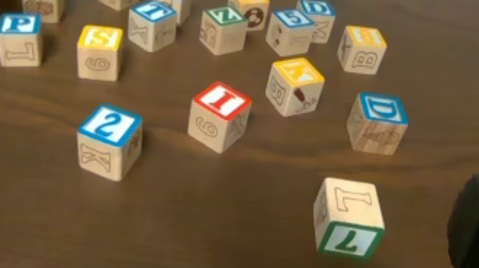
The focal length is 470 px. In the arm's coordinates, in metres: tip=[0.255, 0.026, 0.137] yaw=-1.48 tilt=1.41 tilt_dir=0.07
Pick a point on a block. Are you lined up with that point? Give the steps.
Block: pixel (221, 105)
Spot straight below the gripper: below the picture
Gap right in the picture ≈ 0.019 m
Gap up in the picture ≈ 0.187 m
Picture right, in the arm's axes = (cos(yaw), sin(yaw)) = (cos(-1.48), sin(-1.48)) = (0.091, -0.996)
Picture up, in the arm's axes = (-sin(yaw), cos(yaw)) = (0.996, 0.091)
Move = gap right × picture right + gap up × picture up = 0.019 × (0.091, -0.996) + 0.187 × (0.996, 0.091) = (0.188, -0.002) m
Target = tip + move = (0.255, 0.026) + (0.188, -0.002) = (0.443, 0.024) m
Length of the move = √(0.188² + (-0.002)²) = 0.188 m
Lined up (within 0.02 m)? 0.188 ≥ 0.02, so no
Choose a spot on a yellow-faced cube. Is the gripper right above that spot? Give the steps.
Yellow-faced cube: pixel (363, 45)
Spot straight below the gripper: below the picture
Gap right in the picture ≈ 0.143 m
Gap up in the picture ≈ 0.286 m
Picture right, in the arm's axes = (cos(yaw), sin(yaw)) = (cos(-1.48), sin(-1.48)) = (0.091, -0.996)
Picture up, in the arm's axes = (-sin(yaw), cos(yaw)) = (0.996, 0.091)
Move = gap right × picture right + gap up × picture up = 0.143 × (0.091, -0.996) + 0.286 × (0.996, 0.091) = (0.298, -0.116) m
Target = tip + move = (0.255, 0.026) + (0.298, -0.116) = (0.553, -0.090) m
Length of the move = √(0.298² + (-0.116)²) = 0.320 m
Lined up (within 0.02 m)? 0.320 ≥ 0.02, so no
